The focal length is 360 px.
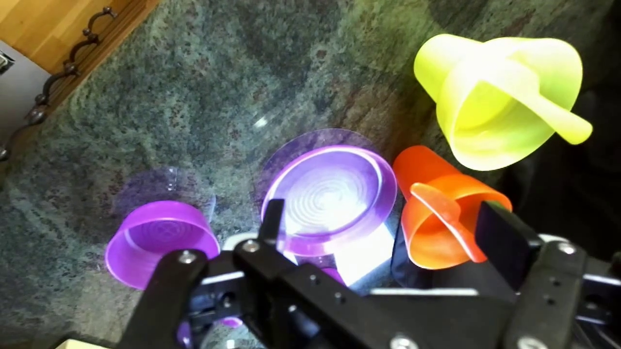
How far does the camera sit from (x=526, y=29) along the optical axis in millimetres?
407

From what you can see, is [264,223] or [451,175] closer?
[264,223]

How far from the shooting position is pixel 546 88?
318 millimetres

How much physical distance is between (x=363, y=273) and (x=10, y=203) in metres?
0.490

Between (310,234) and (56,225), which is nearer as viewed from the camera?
(56,225)

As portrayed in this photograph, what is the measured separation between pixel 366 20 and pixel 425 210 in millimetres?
198

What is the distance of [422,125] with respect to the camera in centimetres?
45.1

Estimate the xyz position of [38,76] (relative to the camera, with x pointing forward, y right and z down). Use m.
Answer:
(1.078, -0.832, -0.303)

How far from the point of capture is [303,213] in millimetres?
487

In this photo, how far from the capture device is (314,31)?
0.345 metres

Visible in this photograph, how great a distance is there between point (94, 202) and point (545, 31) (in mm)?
549

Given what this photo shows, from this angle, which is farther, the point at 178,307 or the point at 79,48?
the point at 79,48

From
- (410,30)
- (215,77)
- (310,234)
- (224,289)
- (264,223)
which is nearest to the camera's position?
(224,289)

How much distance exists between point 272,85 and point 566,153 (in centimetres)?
44.8

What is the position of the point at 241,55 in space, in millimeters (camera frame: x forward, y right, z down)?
(339, -68, -116)

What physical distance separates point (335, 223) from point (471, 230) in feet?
0.634

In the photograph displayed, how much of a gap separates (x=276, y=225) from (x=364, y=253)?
472mm

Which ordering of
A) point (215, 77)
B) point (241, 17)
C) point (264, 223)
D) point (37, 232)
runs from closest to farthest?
point (264, 223) < point (241, 17) < point (215, 77) < point (37, 232)

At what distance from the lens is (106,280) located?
0.465m

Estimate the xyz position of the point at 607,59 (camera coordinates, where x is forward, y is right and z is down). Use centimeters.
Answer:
(46.7, 38.6, -15.3)

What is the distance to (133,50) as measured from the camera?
1.031 ft

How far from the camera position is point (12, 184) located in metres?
0.355

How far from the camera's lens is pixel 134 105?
0.341 meters
